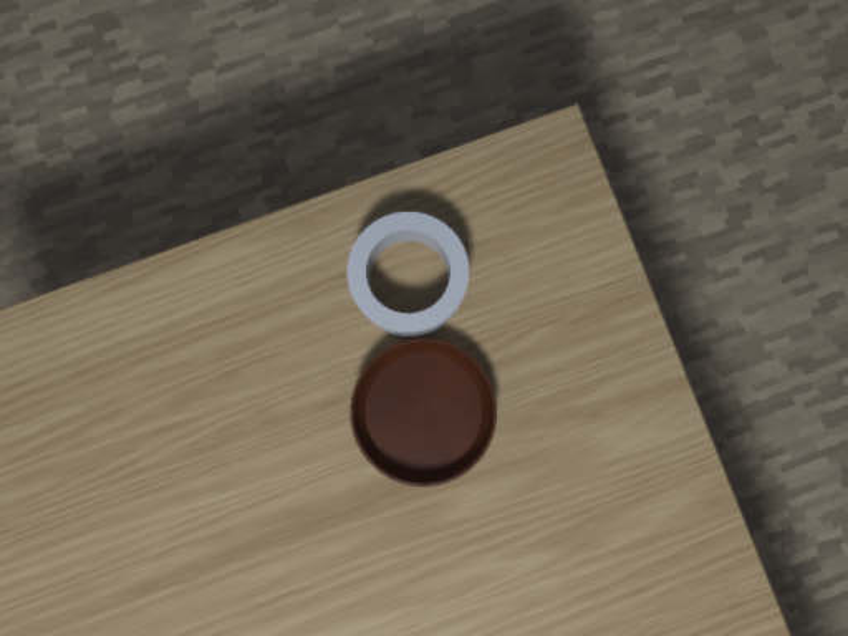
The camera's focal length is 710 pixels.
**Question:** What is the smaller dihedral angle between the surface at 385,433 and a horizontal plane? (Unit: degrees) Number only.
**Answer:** 0

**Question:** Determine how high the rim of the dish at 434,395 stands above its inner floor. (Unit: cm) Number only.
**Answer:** 2

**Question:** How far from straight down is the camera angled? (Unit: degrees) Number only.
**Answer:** 6

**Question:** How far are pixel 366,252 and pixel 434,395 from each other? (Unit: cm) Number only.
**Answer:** 15

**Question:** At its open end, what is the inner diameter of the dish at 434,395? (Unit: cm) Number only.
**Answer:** 13

